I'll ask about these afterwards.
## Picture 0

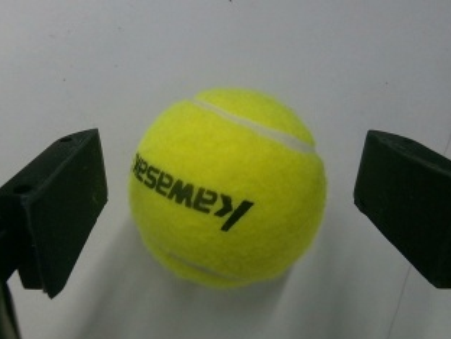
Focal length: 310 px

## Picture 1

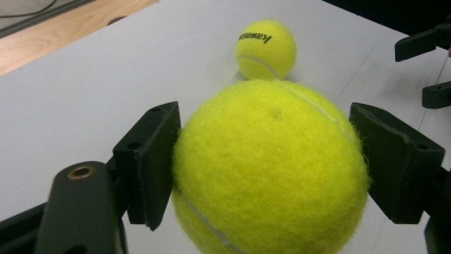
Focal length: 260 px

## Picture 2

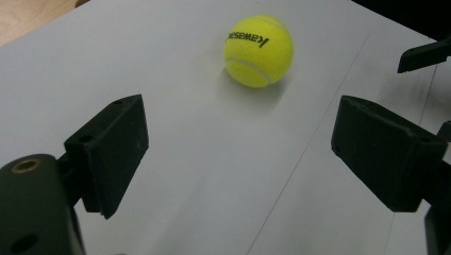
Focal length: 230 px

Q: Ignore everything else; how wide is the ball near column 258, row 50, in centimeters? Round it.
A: 6 centimeters
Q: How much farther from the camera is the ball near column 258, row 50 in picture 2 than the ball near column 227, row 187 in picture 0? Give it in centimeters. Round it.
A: 12 centimeters
